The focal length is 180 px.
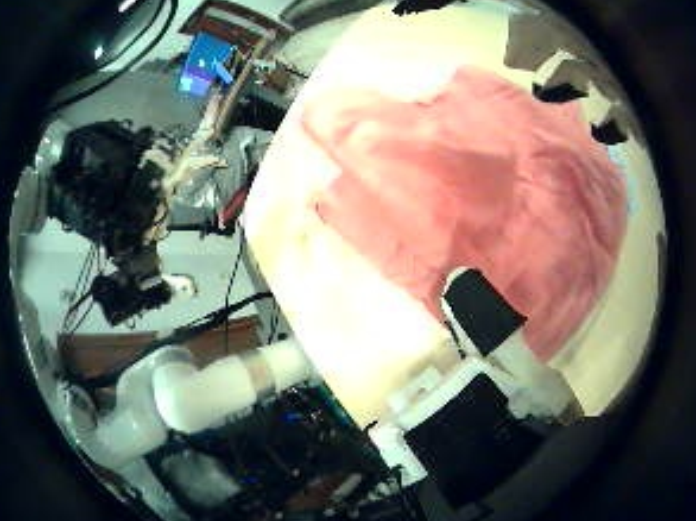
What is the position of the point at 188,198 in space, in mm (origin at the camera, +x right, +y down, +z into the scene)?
(-1115, -422, 931)

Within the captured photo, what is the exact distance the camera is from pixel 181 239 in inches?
59.90

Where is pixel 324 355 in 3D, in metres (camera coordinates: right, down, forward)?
(-0.039, 0.166, 0.292)

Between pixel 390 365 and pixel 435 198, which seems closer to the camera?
pixel 435 198

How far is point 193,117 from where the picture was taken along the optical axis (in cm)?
108.8

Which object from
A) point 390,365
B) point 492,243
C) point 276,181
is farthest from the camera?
point 276,181

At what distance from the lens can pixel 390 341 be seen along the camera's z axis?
21.9 cm

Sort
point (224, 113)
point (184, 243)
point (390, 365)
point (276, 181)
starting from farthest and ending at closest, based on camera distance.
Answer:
point (184, 243), point (224, 113), point (276, 181), point (390, 365)

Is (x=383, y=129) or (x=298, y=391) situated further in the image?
(x=298, y=391)

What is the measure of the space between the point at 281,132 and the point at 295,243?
29.6 cm

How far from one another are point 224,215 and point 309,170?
122.2 cm

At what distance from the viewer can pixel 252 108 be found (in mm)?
1252

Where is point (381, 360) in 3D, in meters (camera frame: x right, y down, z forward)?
(0.046, 0.136, 0.227)

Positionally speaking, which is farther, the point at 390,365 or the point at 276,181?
the point at 276,181

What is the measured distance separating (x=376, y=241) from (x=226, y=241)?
2.440 m

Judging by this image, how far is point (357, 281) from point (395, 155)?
6.46 inches

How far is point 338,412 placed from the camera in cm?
34.0

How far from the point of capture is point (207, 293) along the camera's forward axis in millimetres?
1420

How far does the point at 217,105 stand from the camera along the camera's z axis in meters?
0.678

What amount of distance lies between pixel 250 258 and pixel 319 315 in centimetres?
211.5

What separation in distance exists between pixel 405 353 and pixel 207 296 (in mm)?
1852

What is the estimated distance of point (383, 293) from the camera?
0.735 feet

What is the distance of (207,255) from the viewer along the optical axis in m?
1.724
